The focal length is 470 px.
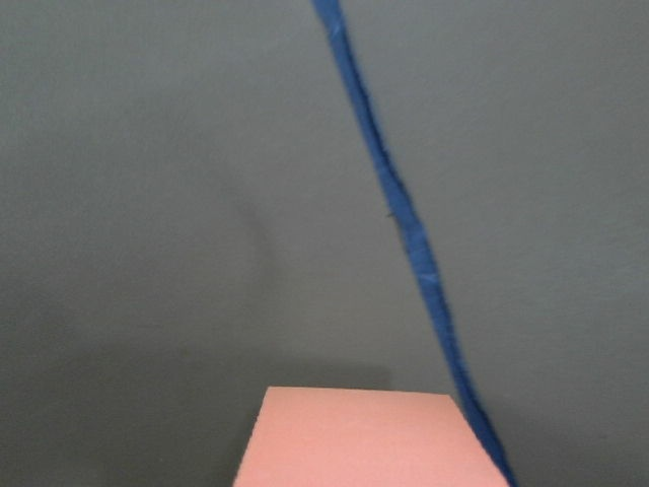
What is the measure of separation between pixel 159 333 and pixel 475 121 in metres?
0.142

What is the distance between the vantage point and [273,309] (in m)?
0.177

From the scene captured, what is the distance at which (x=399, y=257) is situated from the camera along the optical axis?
178 mm

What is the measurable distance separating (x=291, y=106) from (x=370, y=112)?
29 mm

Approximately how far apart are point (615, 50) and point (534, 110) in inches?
1.50

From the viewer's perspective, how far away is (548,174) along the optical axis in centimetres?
17.9

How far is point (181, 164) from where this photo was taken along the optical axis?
0.172m

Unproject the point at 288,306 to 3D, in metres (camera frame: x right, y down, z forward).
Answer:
(-0.014, 0.023, 0.177)

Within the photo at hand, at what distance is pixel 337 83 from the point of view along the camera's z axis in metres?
0.173

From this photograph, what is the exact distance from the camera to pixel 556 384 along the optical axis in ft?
0.605

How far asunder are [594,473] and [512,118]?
144 mm

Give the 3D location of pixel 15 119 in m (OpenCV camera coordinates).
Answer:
(-0.110, -0.045, 0.168)

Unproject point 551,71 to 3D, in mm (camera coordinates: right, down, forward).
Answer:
(85, -66, 177)

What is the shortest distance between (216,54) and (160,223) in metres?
0.064

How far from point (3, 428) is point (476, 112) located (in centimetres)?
21.2

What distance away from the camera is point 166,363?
176 millimetres

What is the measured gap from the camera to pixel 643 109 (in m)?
0.179

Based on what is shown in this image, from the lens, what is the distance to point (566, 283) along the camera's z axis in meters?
0.182
